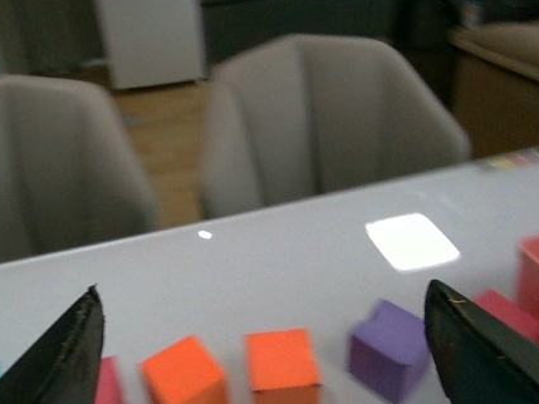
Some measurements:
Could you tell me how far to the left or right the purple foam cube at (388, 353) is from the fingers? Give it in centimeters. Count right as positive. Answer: +15.4
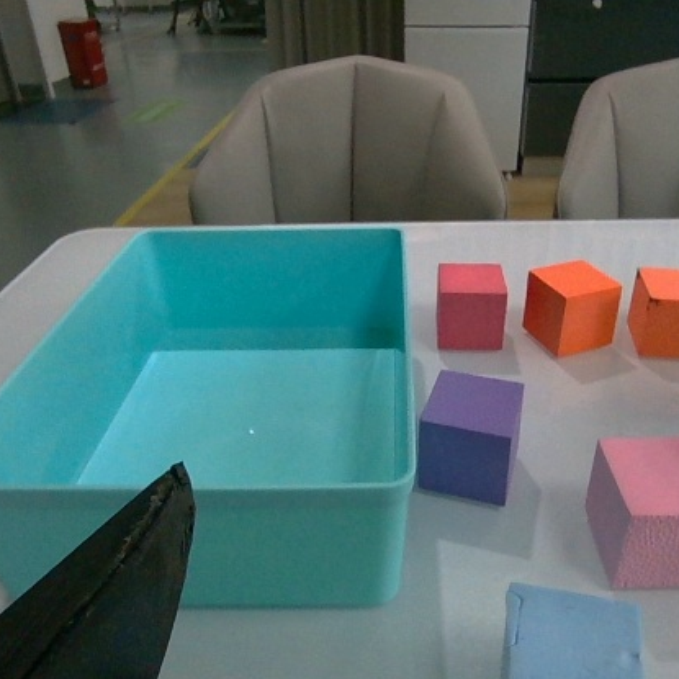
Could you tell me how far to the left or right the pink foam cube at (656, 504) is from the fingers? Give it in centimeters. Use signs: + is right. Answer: +13.6
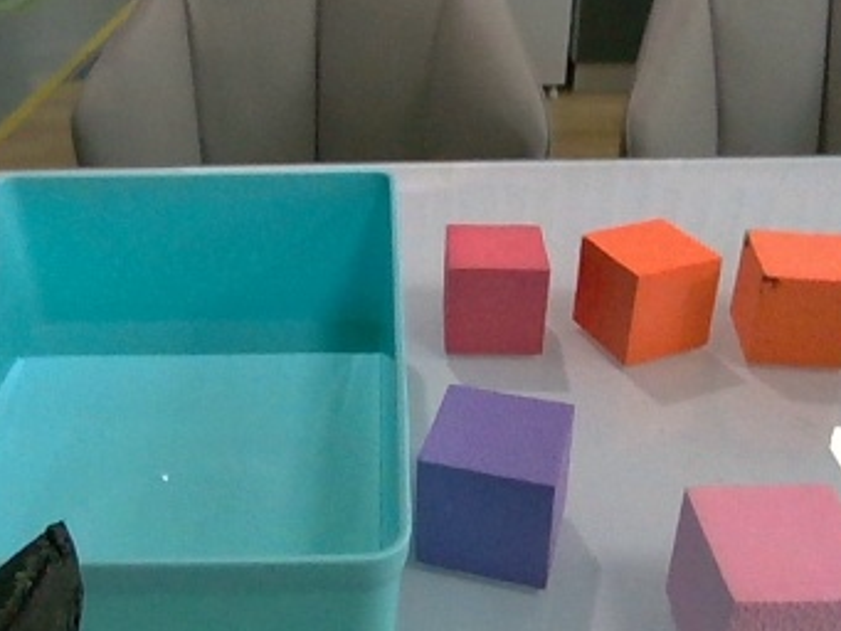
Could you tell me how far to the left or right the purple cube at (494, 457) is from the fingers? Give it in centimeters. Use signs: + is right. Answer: +4.5
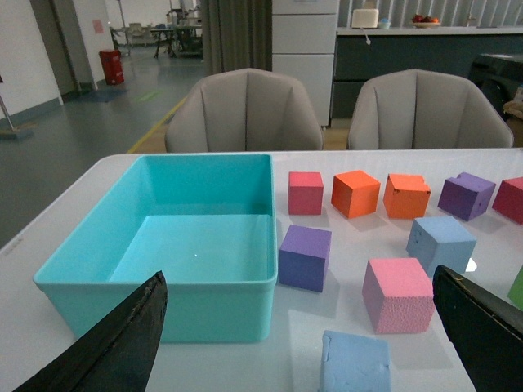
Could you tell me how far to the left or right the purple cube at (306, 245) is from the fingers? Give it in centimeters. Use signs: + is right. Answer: +4.8
